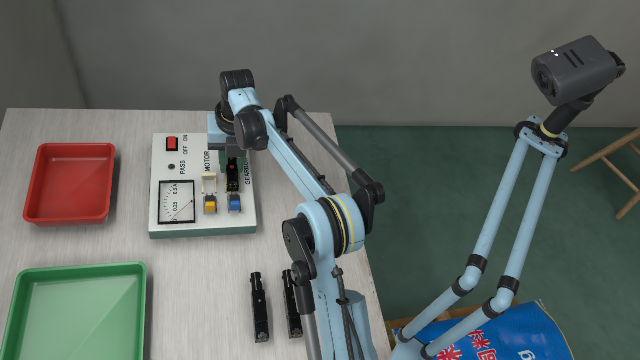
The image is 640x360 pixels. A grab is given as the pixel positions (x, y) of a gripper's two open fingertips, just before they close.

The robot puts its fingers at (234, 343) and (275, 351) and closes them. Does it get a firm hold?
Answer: No

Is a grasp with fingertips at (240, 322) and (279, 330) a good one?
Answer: Yes

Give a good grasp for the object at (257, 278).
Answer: [[245, 306], [270, 304]]

